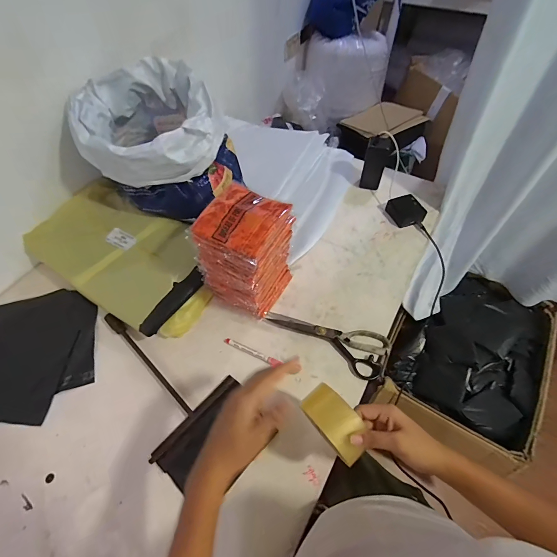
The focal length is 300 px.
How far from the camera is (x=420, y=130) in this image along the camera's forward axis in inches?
55.71

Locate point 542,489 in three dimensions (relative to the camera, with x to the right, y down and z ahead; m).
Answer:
(1.043, 0.833, 1.193)

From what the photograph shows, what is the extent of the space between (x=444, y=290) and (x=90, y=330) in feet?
3.655

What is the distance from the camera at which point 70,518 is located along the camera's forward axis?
462mm

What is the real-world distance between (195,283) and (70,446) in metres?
0.352

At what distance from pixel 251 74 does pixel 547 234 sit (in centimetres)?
114.8

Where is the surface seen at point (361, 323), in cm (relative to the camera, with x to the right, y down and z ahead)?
(17.2, 9.4, 62.9)

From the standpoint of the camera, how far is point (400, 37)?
2225mm

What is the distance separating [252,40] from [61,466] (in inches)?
53.71

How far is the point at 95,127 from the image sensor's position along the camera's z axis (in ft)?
2.073

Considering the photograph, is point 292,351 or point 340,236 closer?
point 292,351

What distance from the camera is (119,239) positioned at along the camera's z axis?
27.29 inches

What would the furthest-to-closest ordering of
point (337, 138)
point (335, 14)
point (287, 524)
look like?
point (337, 138) → point (335, 14) → point (287, 524)

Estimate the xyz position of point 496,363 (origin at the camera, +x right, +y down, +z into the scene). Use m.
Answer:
(0.660, 0.256, 0.913)

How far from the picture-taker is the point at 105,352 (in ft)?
2.003

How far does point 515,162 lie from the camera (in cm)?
78.5

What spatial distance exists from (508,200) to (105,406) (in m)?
1.132

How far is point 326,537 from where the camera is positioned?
384 mm

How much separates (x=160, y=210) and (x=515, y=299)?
4.033 ft

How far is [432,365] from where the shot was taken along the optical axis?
3.176ft

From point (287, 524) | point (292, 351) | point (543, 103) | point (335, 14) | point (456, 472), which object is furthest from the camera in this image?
point (335, 14)

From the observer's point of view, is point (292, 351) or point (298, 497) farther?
point (292, 351)

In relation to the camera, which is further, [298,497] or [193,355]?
[193,355]
